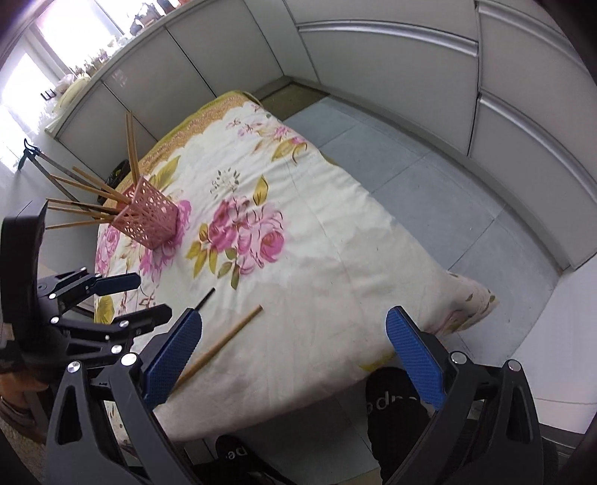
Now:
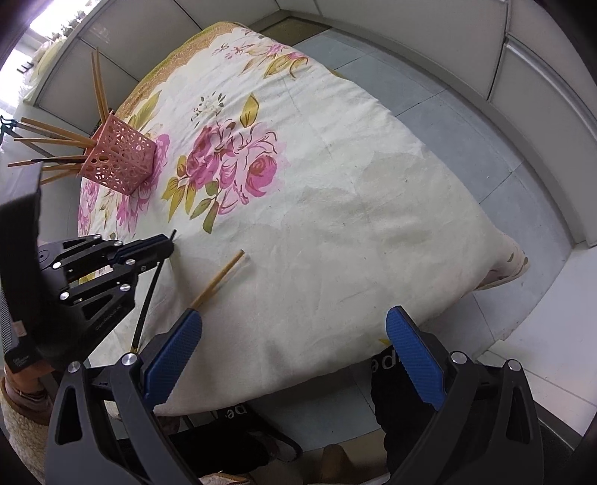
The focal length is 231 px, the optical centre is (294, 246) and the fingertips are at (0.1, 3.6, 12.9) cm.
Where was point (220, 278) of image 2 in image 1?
[241, 323]
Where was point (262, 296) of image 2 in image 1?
[272, 335]
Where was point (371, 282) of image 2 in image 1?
[352, 323]
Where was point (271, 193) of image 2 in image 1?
[280, 260]
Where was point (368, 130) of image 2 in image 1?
[352, 209]
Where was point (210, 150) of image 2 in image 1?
[228, 222]
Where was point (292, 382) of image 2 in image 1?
[294, 404]
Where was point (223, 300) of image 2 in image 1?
[242, 340]
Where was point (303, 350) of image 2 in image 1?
[303, 374]
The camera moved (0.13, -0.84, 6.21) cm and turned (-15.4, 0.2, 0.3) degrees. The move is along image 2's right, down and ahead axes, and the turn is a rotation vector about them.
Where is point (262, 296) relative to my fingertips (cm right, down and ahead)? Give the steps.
Same point in image 1: (272, 335)
Lens distortion: too large to triangulate
Estimated depth ≈ 16.5 cm
Right of the camera = (x - centre x) × depth / focal length = (262 - 294) × 16.5 / 231 = -2.3 cm
Down from the camera = (y - centre y) × depth / focal length = (296 - 246) × 16.5 / 231 = 3.6 cm
Offset = (right, down, depth) - fingertips = (-2.3, 3.6, 16.5) - (0.1, 3.6, 12.9) = (-2.4, 0.0, 3.6) cm
Is that point where the fingertips would close? no
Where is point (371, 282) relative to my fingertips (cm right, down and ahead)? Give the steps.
Same point in image 1: (352, 323)
Lens distortion: too large to triangulate
Estimated depth ≈ 13.8 cm
Right of the camera ≈ 4.8 cm
Down from the camera ≈ 2.3 cm
Offset = (right, down, depth) - fingertips = (4.8, 2.3, 13.8) - (0.1, 3.6, 12.9) = (4.7, -1.3, 0.9) cm
Is that point where the fingertips would close? maybe
